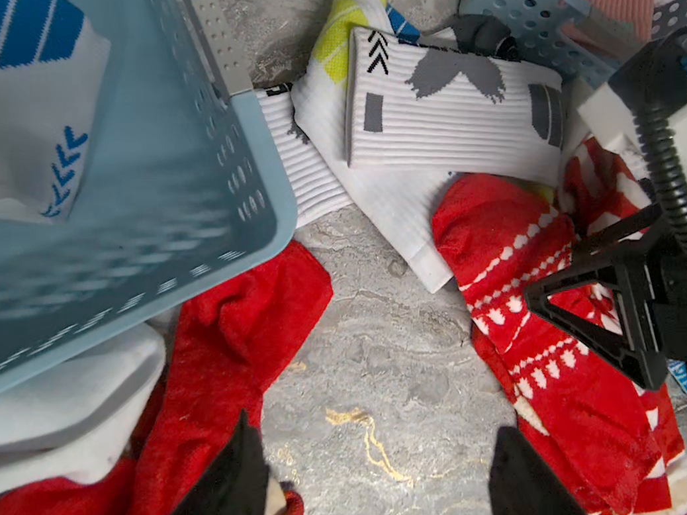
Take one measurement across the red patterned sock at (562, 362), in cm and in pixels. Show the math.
Actual size ~ 24.6 cm
Edges: (476, 175), (631, 511)
Size in pixels = sqrt((631 - 476)**2 + (511 - 175)**2) = 370 px
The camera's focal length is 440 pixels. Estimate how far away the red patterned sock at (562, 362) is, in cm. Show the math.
Distance from the camera = focal length * actual size / size in pixels = 440 * 24.6 / 370 = 29.3 cm
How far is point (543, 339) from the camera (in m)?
0.321
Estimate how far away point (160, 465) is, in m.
0.190
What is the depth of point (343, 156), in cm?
27.4
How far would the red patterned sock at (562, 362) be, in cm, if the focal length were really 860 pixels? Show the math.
Distance from the camera = focal length * actual size / size in pixels = 860 * 24.6 / 370 = 57.2 cm
